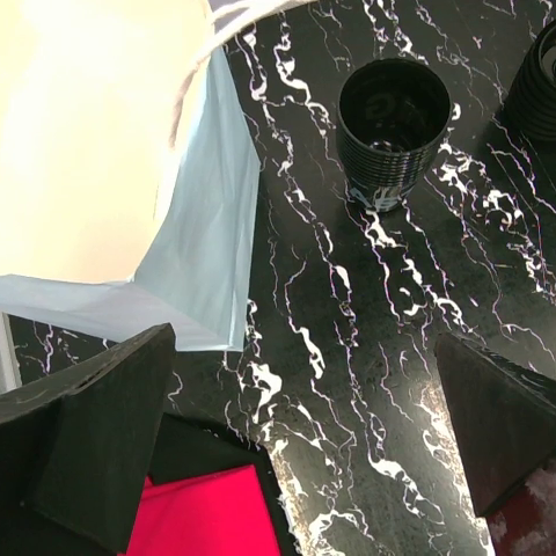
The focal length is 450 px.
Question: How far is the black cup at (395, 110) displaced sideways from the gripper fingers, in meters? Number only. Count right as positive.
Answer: 0.074

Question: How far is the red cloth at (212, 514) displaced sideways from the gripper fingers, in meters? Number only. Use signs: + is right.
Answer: -0.082

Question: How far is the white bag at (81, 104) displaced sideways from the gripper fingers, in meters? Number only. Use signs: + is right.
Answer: -0.179

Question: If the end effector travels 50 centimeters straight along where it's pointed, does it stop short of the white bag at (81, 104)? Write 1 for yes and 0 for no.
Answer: 0

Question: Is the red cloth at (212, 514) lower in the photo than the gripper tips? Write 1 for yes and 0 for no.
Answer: 1

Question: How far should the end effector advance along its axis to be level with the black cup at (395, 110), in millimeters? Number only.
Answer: 299

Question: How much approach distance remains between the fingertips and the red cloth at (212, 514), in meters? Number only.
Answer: 0.012

